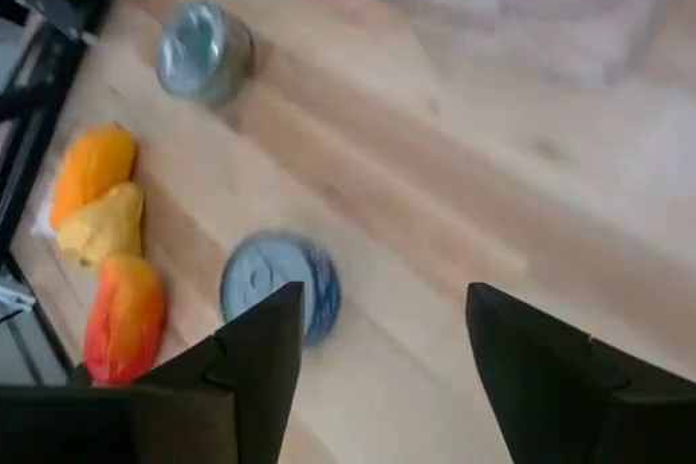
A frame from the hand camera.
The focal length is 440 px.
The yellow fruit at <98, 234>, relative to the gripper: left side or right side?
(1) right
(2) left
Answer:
2
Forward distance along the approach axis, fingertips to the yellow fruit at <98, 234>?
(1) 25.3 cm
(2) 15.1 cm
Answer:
1
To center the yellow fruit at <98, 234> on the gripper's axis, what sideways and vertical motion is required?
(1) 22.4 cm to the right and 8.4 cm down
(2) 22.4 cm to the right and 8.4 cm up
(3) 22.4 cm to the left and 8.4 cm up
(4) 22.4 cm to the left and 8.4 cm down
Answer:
4
